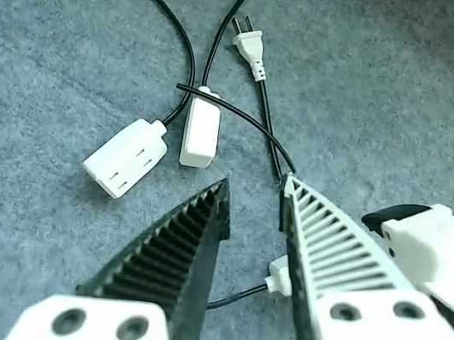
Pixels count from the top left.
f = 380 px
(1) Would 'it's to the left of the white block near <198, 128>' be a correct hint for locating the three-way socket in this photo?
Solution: yes
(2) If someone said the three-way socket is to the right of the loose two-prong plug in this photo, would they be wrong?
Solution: yes
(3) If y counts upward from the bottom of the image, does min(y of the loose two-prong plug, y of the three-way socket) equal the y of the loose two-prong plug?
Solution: no
